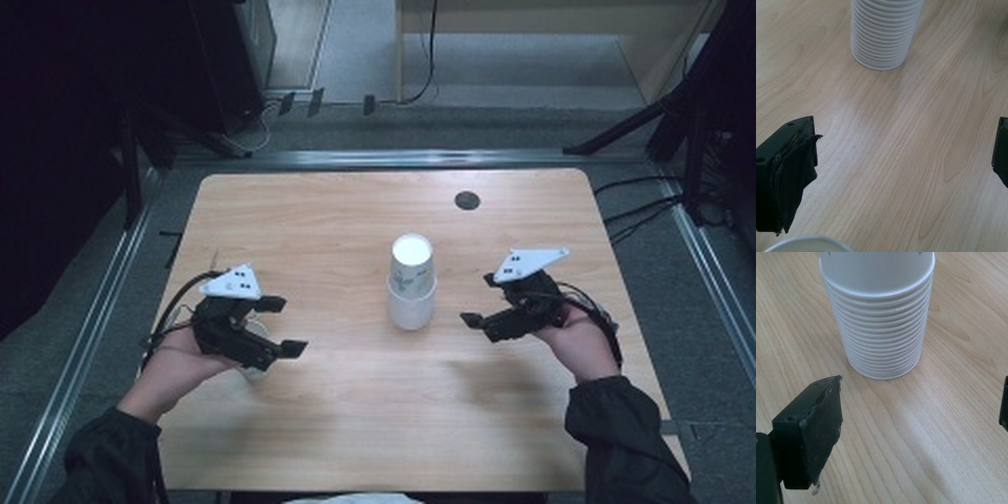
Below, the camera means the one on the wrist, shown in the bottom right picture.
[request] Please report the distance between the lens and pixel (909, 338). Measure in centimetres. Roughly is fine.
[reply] ~17 centimetres
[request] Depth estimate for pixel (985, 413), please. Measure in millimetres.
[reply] ~187 millimetres
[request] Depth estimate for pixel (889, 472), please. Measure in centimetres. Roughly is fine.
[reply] ~17 centimetres
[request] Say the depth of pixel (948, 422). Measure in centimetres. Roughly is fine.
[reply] ~19 centimetres
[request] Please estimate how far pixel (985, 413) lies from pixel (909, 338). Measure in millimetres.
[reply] ~91 millimetres
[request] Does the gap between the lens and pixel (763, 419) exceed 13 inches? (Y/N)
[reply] N
